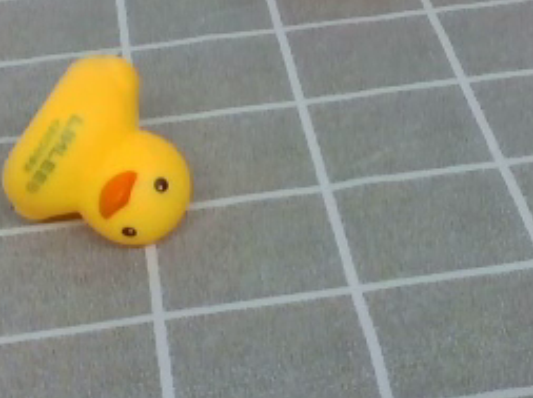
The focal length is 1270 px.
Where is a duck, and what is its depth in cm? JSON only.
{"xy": [83, 161], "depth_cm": 31.5}
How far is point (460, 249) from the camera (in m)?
0.33
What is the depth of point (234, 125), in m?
0.37
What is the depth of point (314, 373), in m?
0.30
